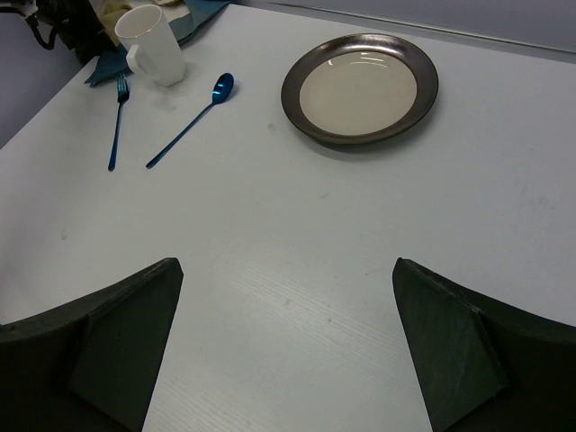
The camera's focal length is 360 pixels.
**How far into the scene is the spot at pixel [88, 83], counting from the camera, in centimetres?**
70.2 cm or so.

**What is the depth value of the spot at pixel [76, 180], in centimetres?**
Looks like 58.1 cm.

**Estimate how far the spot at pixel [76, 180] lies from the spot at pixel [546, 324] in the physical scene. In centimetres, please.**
Around 65.0 cm.

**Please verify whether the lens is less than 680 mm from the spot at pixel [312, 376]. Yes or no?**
yes

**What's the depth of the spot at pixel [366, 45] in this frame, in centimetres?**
I'd say 56.4 cm.

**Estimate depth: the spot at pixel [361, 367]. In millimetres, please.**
About 358 mm.

